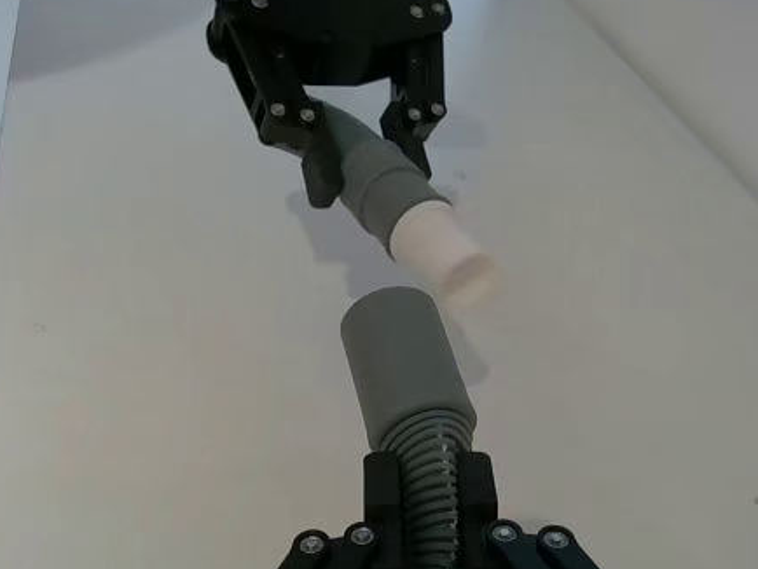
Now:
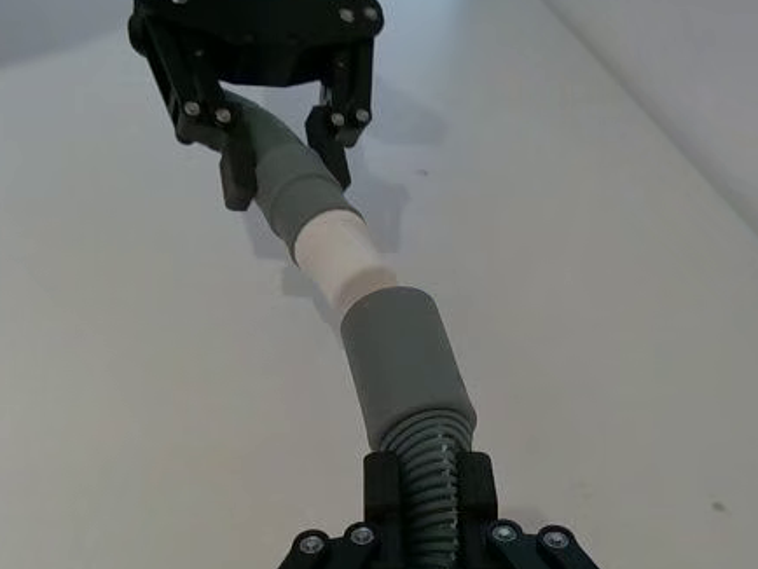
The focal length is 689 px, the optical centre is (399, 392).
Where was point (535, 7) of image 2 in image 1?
[571, 16]
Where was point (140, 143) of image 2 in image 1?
[191, 147]
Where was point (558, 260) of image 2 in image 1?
[604, 265]
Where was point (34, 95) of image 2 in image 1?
[86, 99]
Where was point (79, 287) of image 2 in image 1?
[136, 285]
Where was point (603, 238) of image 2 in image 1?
[648, 243]
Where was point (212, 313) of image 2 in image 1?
[267, 312]
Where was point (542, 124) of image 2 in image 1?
[583, 131]
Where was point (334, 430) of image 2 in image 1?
hidden
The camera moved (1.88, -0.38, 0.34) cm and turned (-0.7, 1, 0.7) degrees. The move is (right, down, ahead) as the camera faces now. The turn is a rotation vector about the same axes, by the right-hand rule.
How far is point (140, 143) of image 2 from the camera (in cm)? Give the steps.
In image 1: (191, 147)
Lens distortion: small
Without the rotation = (191, 147) rotated by (0.7, -1, -0.7) degrees = (174, 139)
Disparity in x = 174 - 140 = 34 px
Pixels from centre = 174 - 399 = -225 px
Depth = (focal length * move right - pixels from centre * move ahead) / disparity = (689 * 1.88 - (-225) * 0.34) / 34 = (1295.32 - (-76.5)) / 34 = 1371.82 / 34 = 40.3 cm
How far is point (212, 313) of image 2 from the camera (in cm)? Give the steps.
In image 1: (267, 312)
Lens distortion: small
Without the rotation = (267, 312) rotated by (0.7, -1, -0.7) degrees = (253, 305)
Disparity in x = 253 - 212 = 41 px
Pixels from centre = 253 - 399 = -146 px
Depth = (focal length * move right - pixels from centre * move ahead) / disparity = (689 * 1.88 - (-146) * 0.34) / 41 = (1295.32 - (-49.64)) / 41 = 1344.96 / 41 = 32.8 cm
